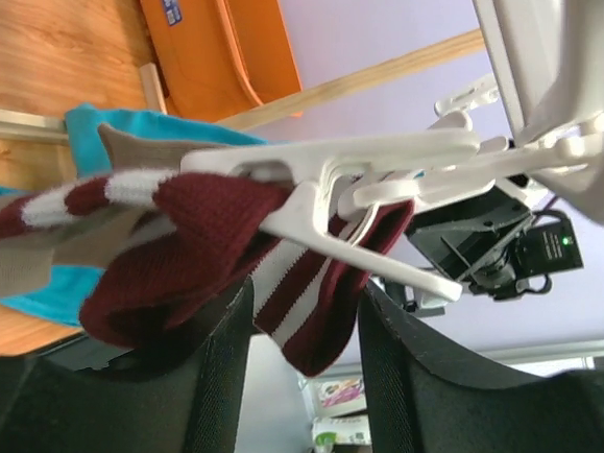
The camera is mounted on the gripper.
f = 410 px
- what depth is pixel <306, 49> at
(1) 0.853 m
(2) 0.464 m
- (1)
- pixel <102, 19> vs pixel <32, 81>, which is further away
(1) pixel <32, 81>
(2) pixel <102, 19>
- (2)
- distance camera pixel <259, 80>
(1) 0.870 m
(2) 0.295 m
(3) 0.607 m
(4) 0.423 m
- (1)
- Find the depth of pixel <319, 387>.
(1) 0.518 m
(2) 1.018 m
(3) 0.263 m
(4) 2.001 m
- (2)
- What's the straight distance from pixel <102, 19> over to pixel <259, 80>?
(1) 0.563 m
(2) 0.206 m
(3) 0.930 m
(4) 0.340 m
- (4)
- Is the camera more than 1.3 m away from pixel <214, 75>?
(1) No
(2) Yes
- (1)
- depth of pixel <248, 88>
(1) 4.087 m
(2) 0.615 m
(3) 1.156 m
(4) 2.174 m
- (2)
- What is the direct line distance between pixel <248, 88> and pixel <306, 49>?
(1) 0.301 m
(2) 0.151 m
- (1)
